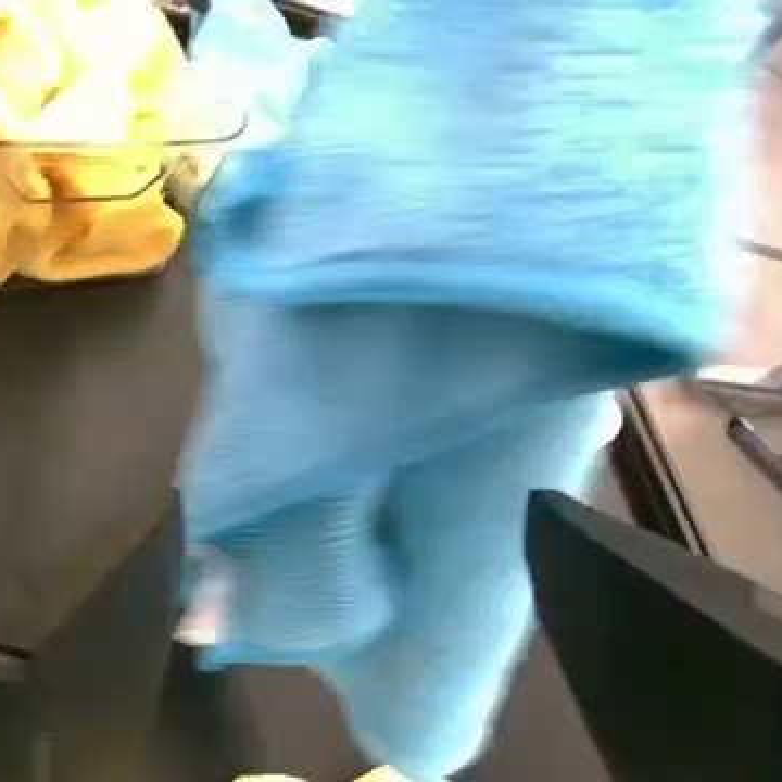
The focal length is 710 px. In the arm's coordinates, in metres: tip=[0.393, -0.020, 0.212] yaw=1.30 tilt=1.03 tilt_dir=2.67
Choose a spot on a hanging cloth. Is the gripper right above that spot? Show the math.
Hanging cloth: pixel (461, 413)
Going straight down, the gripper lands at: (277, 602)
Offset right in the picture ≈ 0.011 m
Offset up in the picture ≈ 0.011 m
Picture right, in the arm's axes = (cos(yaw), sin(yaw)) = (cos(1.30), sin(1.30)) = (0.267, 0.964)
Picture up, in the arm's axes = (-sin(yaw), cos(yaw)) = (-0.964, 0.267)
Move = offset right × picture right + offset up × picture up = 0.011 × (0.267, 0.964) + 0.011 × (-0.964, 0.267) = (-0.008, 0.014) m
Target = tip + move = (0.393, -0.020) + (-0.008, 0.014) = (0.385, -0.006) m
Length of the move = √((-0.008)² + 0.014²) = 0.016 m
Lined up (within 0.02 m)? 0.016 < 0.02, so yes
